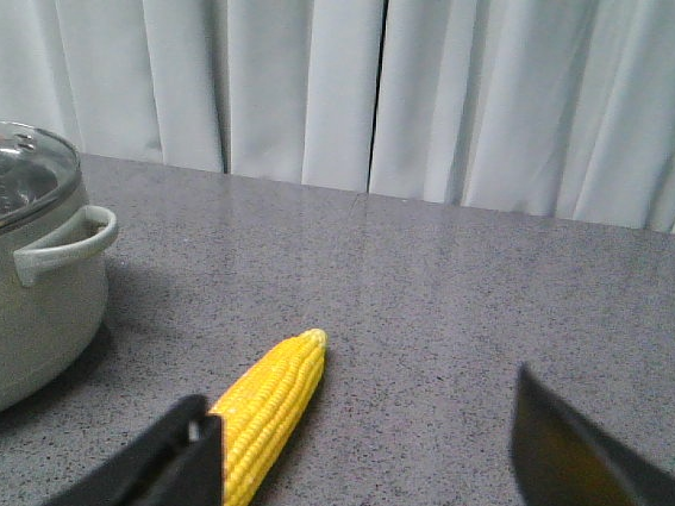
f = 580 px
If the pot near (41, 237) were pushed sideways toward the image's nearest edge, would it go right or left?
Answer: left
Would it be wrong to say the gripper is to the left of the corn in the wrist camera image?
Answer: yes
